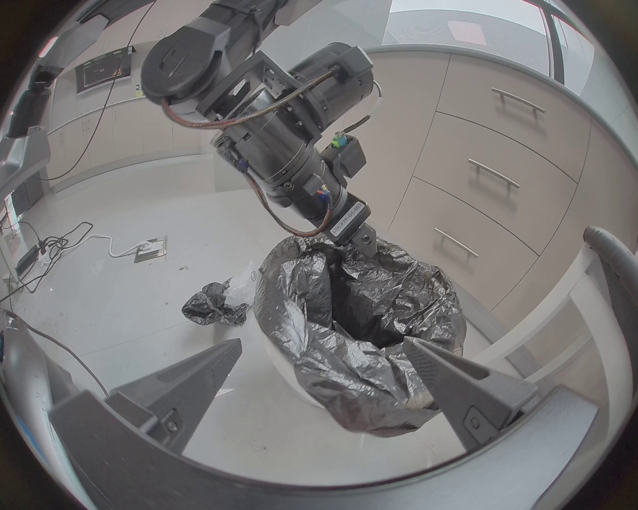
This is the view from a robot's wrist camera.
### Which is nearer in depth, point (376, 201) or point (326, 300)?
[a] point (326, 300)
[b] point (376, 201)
a

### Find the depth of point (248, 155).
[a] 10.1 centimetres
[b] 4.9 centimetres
a

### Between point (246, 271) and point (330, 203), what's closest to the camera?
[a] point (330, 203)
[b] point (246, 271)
a

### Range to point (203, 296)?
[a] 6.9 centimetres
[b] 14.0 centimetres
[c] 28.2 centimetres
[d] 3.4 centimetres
c

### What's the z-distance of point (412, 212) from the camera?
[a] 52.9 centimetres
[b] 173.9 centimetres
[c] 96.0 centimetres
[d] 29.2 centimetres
a

